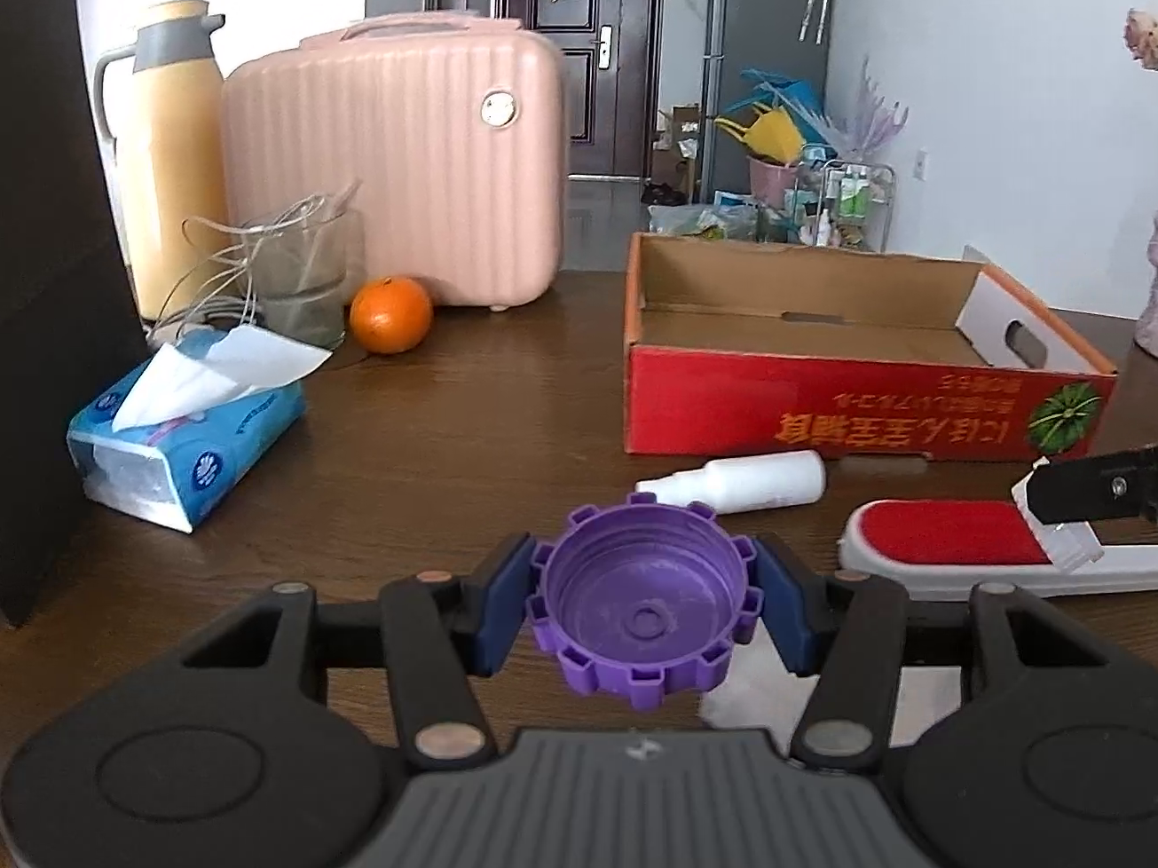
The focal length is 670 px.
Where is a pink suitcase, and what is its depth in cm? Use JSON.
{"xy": [440, 111], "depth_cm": 45.8}
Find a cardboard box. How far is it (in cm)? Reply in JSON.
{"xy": [918, 391], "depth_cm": 36.1}
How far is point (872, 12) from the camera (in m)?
2.116
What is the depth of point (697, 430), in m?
0.374
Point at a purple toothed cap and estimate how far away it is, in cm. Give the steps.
Location: (642, 600)
Opposite edges: (534, 579), (753, 623)
Span in pixels = sqrt((753 - 534)^2 + (623 - 579)^2) = 223 px
Physical span: about 4.6 cm
Distance from the camera = focal length * physical span / span in pixels = 670 * 4.6 / 223 = 13.8 cm
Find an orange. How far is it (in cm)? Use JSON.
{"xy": [391, 311], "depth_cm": 46.0}
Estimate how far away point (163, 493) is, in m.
0.275
